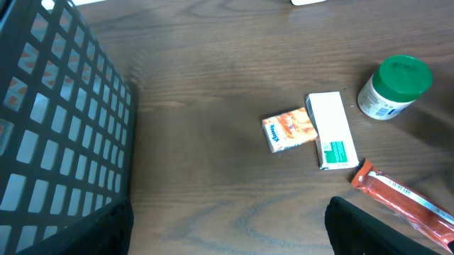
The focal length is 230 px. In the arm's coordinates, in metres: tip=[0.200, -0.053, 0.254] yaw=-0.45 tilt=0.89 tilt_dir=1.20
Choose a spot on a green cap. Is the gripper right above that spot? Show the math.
Green cap: pixel (402, 76)
Where the gripper would land: (245, 226)
Offset right in the picture ≈ 0.224 m
Offset up in the picture ≈ 0.187 m
Picture right, in the arm's axes = (cos(yaw), sin(yaw)) = (cos(-0.45), sin(-0.45)) = (0.900, -0.435)
Picture up, in the arm's axes = (-sin(yaw), cos(yaw)) = (0.435, 0.900)
Move = offset right · picture right + offset up · picture up = 0.224 · (0.900, -0.435) + 0.187 · (0.435, 0.900) = (0.283, 0.071) m
New position = tip + move = (0.200, -0.053) + (0.283, 0.071) = (0.483, 0.018) m
Length of the move = √(0.283² + 0.071²) = 0.292 m
Lined up (within 0.02 m)? 0.292 ≥ 0.02, so no
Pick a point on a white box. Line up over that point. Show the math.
White box: pixel (338, 156)
Where the gripper would land: (245, 226)
Offset right in the picture ≈ 0.141 m
Offset up in the picture ≈ 0.095 m
Picture right, in the arm's axes = (cos(yaw), sin(yaw)) = (cos(-0.45), sin(-0.45)) = (0.900, -0.435)
Picture up, in the arm's axes = (-sin(yaw), cos(yaw)) = (0.435, 0.900)
Move = offset right · picture right + offset up · picture up = 0.141 · (0.900, -0.435) + 0.095 · (0.435, 0.900) = (0.168, 0.024) m
New position = tip + move = (0.200, -0.053) + (0.168, 0.024) = (0.368, -0.029) m
Length of the move = √(0.168² + 0.024²) = 0.170 m
Already lined up (within 0.02 m)? 0.170 ≥ 0.02, so no
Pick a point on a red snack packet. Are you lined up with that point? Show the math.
Red snack packet: pixel (429, 218)
Where the gripper would land: (245, 226)
Offset right in the picture ≈ 0.245 m
Offset up in the picture ≈ 0.008 m
Picture right, in the arm's axes = (cos(yaw), sin(yaw)) = (cos(-0.45), sin(-0.45)) = (0.900, -0.435)
Picture up, in the arm's axes = (-sin(yaw), cos(yaw)) = (0.435, 0.900)
Move = offset right · picture right + offset up · picture up = 0.245 · (0.900, -0.435) + 0.008 · (0.435, 0.900) = (0.224, -0.099) m
New position = tip + move = (0.200, -0.053) + (0.224, -0.099) = (0.424, -0.152) m
Length of the move = √(0.224² + (-0.099)²) = 0.245 m
Lined up (within 0.02 m)? 0.245 ≥ 0.02, so no
